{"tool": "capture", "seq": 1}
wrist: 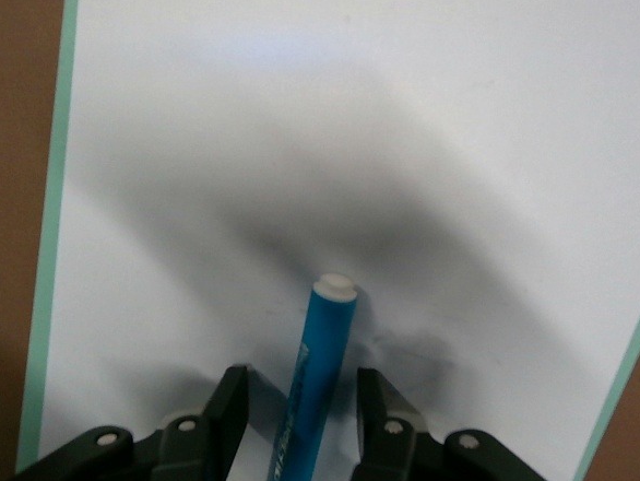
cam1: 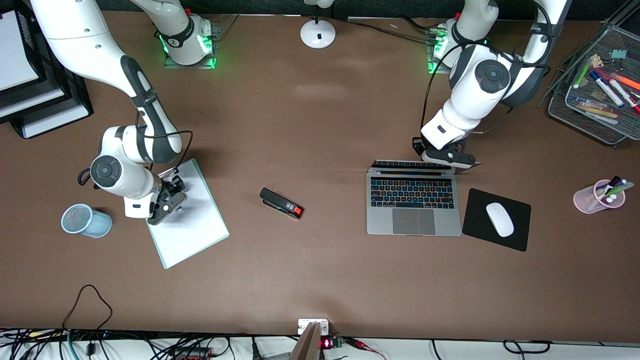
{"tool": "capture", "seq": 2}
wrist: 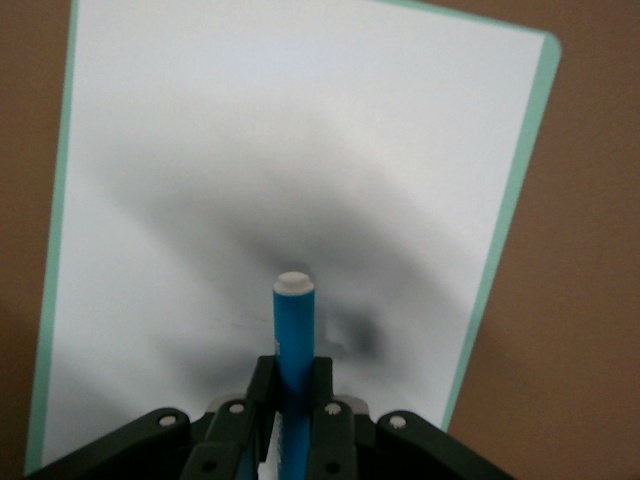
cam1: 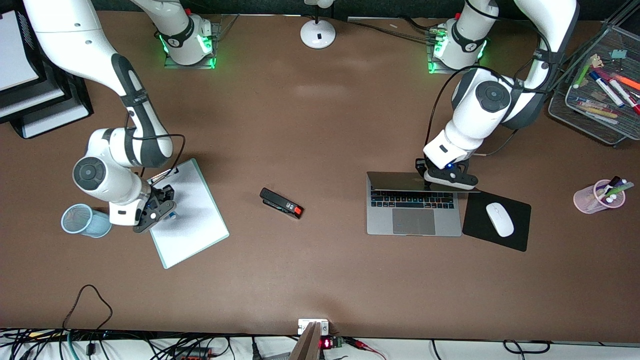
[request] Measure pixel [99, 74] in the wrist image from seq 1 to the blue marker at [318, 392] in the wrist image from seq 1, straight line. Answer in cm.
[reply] 13.0
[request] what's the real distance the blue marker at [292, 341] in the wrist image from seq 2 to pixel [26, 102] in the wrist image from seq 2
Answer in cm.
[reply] 17.1
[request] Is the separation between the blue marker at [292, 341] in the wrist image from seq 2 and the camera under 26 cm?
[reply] Yes.
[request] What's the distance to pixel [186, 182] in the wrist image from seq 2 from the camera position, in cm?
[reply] 18.6
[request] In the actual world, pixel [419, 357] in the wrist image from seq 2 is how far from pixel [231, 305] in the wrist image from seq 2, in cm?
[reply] 10.0
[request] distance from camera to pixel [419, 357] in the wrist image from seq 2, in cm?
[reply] 19.9
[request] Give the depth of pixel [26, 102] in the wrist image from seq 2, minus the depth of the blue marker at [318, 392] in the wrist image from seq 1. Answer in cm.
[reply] 4.2
